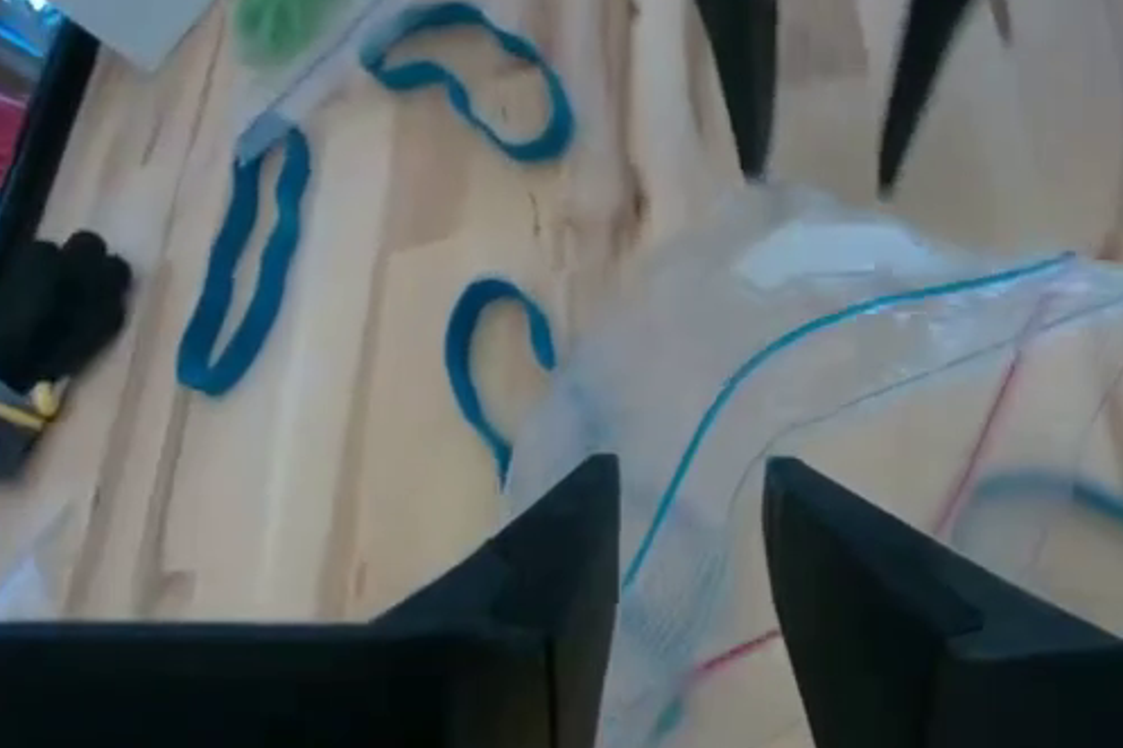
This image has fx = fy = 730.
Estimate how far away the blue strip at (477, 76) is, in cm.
37.7
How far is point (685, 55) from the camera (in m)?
0.311
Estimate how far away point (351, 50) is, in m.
0.415
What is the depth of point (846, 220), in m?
0.253
